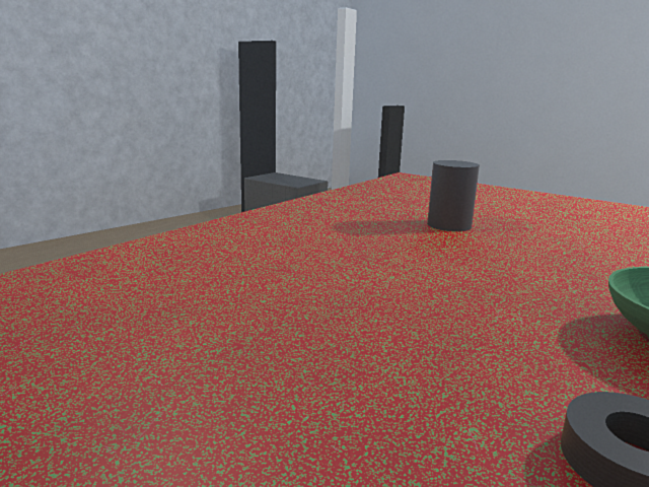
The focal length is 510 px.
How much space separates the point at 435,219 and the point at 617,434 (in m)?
0.42

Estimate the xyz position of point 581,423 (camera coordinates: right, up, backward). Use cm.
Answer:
(13.1, -9.1, -25.7)

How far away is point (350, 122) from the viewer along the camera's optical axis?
236.0 centimetres

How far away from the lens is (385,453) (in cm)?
26.0

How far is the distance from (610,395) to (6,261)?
9.308 ft

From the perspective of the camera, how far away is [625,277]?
0.43 meters

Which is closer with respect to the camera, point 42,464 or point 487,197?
point 42,464

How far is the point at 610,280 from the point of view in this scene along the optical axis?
0.41 metres

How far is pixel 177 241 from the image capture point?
583 mm

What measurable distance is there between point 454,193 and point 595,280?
0.662 ft

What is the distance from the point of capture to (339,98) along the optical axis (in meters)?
2.28

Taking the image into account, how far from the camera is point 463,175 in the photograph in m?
0.64

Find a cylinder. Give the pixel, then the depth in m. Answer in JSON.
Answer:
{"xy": [452, 195], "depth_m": 0.647}

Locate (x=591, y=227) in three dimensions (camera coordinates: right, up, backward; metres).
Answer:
(0.370, 0.022, -0.701)

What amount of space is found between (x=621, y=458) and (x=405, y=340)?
0.536 feet

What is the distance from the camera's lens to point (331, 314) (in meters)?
0.41

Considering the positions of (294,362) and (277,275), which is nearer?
(294,362)

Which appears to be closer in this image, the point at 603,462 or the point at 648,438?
the point at 603,462
